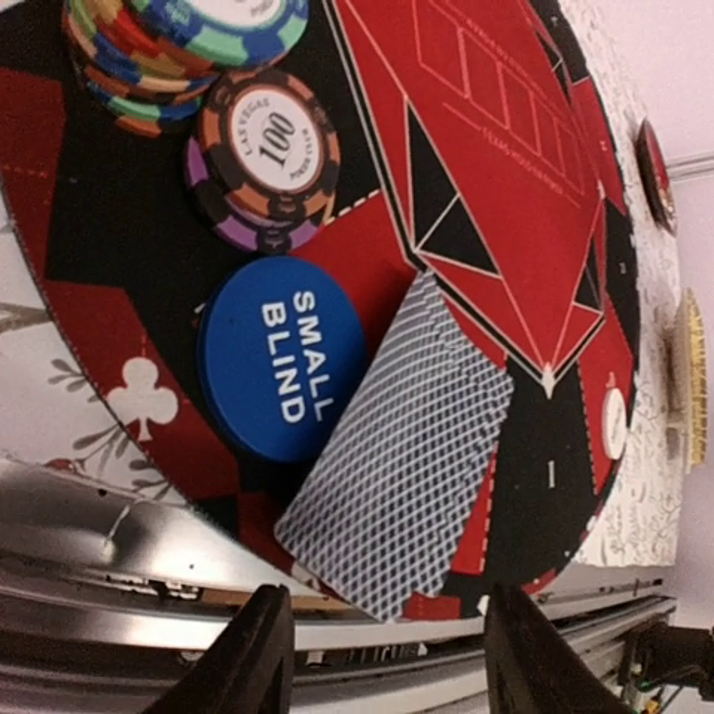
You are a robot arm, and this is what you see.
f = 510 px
To aim directly at the blue disc seen at [281, 342], the end effector must shift, in its own camera frame, up.
Looking through the camera, the blue disc seen at [281, 342] is about 11 cm away.
To center on the blue disc seen at [281, 342], the arm must translate left.
